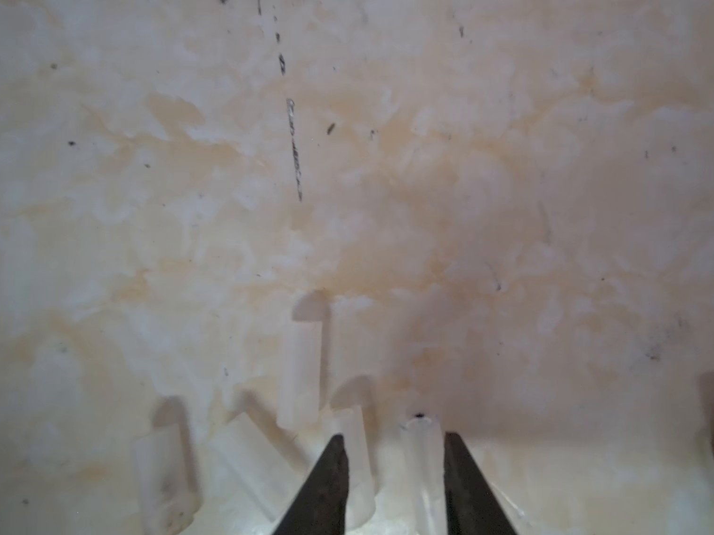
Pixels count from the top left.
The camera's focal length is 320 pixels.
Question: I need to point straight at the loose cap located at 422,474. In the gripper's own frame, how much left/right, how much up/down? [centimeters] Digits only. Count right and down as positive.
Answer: 1.0, 3.1

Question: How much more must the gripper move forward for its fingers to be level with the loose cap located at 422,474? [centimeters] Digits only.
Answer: 1.6

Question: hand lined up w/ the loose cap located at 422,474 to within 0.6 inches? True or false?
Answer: False

